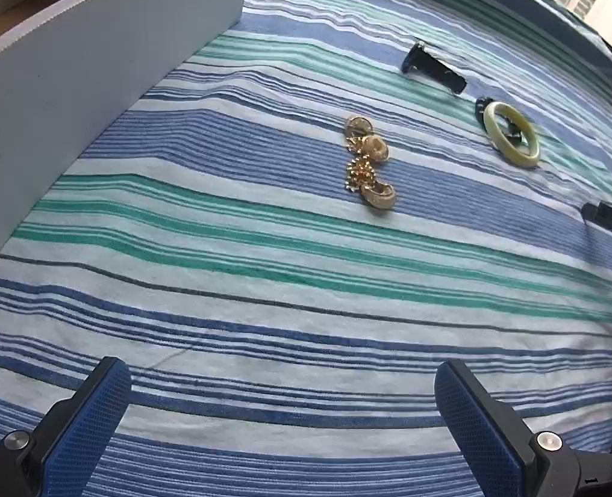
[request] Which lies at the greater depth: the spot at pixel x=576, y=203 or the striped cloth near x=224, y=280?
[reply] spot at pixel x=576, y=203
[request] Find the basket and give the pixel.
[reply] Not in the image.
